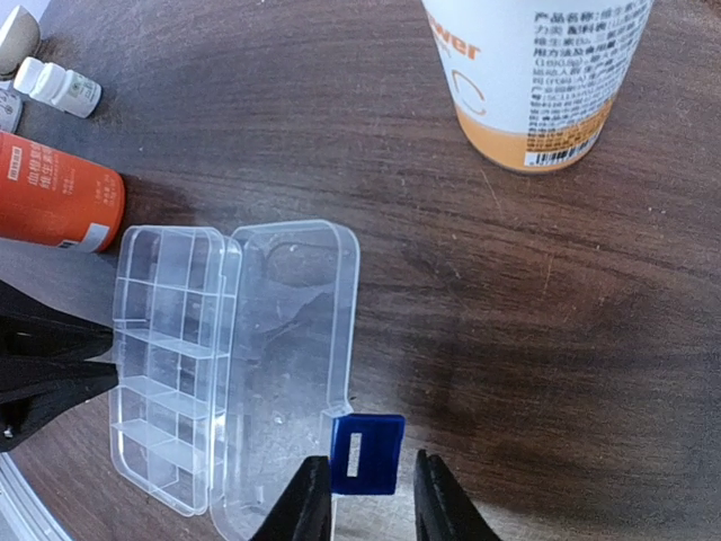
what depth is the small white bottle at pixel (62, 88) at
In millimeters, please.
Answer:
193 millimeters
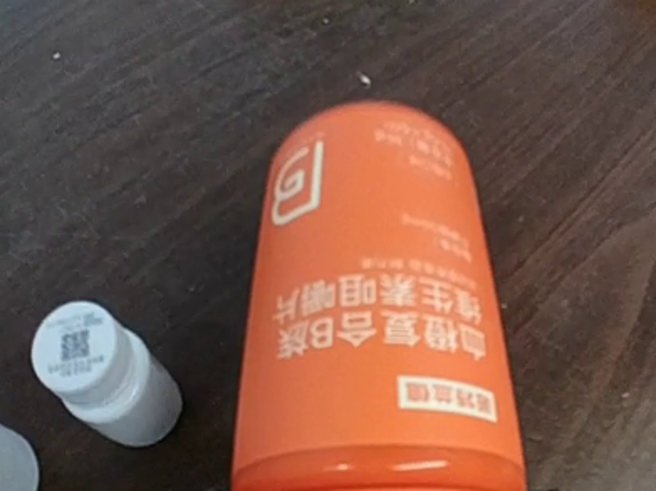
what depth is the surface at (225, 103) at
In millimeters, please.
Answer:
250 millimeters
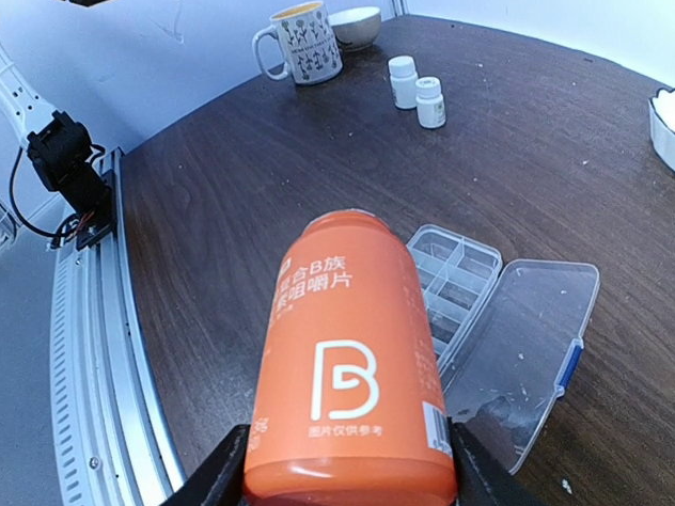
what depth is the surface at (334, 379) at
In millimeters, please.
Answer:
74 millimeters
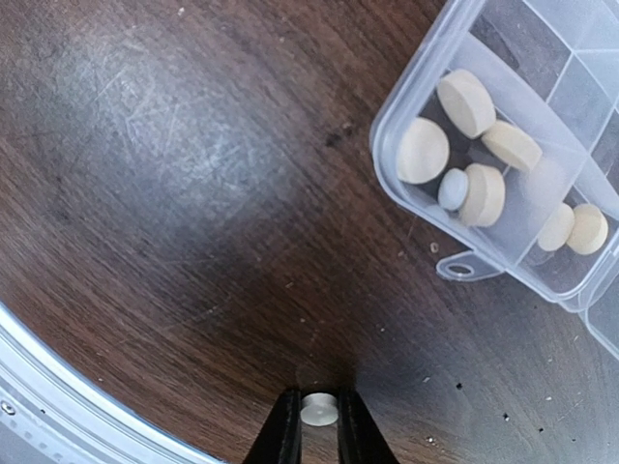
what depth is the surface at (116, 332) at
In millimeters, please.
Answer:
81 millimeters
